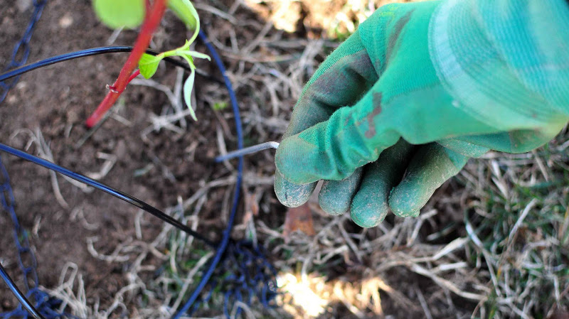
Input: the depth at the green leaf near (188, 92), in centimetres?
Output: about 21.9cm
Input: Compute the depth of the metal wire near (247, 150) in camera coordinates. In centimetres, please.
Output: about 30.1cm
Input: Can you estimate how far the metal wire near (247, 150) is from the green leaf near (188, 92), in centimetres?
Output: about 8.8cm
